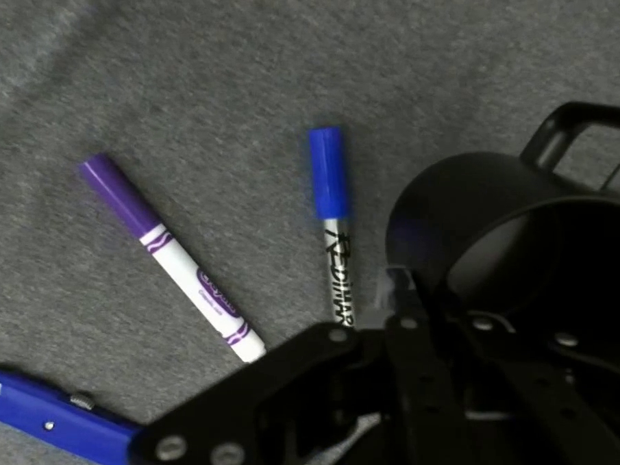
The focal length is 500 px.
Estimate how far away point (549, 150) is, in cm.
17.4
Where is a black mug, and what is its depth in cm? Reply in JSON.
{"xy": [544, 250], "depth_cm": 21.8}
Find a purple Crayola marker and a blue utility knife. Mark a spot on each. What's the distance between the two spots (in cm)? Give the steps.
Purple Crayola marker: at (108, 182), depth ≈ 25.0 cm
Blue utility knife: at (59, 416), depth ≈ 28.3 cm
Gap across the image ≈ 13.4 cm
Depth gap = 28.3 − 25.0 = 3.3 cm
Total distance = √(gap across the image² + depth gap²) = √(13.4² + 3.3²) = 13.8 cm
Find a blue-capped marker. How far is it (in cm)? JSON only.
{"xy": [325, 137], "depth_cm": 24.5}
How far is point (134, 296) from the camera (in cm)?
27.8
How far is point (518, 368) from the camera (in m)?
0.100
